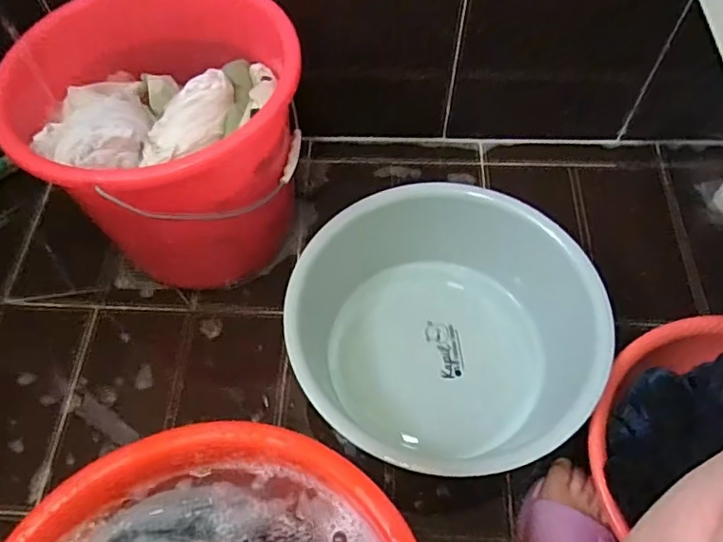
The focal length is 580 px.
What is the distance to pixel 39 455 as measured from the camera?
0.76m

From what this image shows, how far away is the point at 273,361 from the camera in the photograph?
0.83 metres

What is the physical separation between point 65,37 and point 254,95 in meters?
0.24

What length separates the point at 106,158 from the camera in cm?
68.1

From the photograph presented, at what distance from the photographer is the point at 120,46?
766mm

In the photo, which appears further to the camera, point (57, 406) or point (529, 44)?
point (529, 44)

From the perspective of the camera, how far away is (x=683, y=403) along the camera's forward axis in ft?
2.02

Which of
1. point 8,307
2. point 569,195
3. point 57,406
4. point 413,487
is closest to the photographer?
point 413,487

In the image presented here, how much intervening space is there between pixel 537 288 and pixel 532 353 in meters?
0.09

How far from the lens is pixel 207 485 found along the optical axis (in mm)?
506

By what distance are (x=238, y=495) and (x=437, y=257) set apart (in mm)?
461

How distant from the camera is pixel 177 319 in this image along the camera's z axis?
84.8 cm

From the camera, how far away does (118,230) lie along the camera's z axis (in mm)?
747

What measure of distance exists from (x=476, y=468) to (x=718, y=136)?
2.434ft

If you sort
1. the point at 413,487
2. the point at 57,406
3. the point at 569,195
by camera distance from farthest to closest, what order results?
1. the point at 569,195
2. the point at 57,406
3. the point at 413,487

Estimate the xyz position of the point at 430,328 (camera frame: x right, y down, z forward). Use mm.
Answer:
(100, 84, 843)

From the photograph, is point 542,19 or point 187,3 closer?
point 187,3

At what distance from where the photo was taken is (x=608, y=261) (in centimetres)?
93.9

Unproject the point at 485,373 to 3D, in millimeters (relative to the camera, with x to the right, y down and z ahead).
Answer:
(171, 142, 803)

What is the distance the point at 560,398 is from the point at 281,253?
1.546 feet

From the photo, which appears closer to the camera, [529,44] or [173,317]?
[173,317]

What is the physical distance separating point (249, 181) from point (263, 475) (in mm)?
343

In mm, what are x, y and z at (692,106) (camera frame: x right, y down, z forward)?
(594, -294, 1069)
